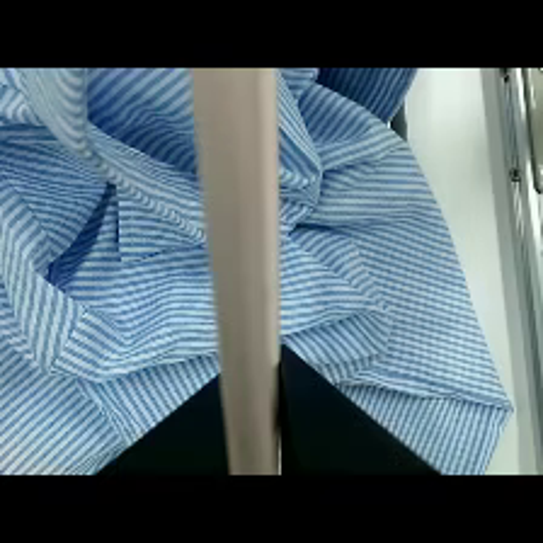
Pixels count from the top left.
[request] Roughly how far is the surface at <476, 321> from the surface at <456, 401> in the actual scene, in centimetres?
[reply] 5 cm.
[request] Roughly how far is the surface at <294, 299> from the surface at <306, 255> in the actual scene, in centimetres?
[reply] 2 cm.
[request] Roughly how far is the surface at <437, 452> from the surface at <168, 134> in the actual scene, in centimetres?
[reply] 24 cm.
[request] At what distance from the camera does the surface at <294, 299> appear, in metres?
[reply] 0.28 m.
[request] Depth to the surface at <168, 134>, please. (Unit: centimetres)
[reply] 27 cm.
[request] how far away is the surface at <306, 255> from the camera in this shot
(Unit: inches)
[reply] 11 in.
